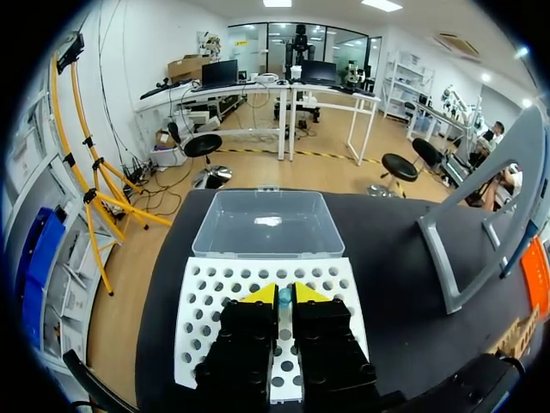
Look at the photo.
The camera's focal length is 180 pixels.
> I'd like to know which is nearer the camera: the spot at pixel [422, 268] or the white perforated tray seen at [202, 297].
Looks like the white perforated tray seen at [202, 297].
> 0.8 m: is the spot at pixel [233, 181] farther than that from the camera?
yes
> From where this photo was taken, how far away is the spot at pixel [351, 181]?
Roughly 1.57 m from the viewpoint.
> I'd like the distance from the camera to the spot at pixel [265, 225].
That's 0.22 m.
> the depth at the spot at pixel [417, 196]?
I'd say 1.49 m.
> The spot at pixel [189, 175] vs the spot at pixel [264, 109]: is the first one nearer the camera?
yes
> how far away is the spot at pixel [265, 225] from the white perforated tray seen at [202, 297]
0.12 m or so.
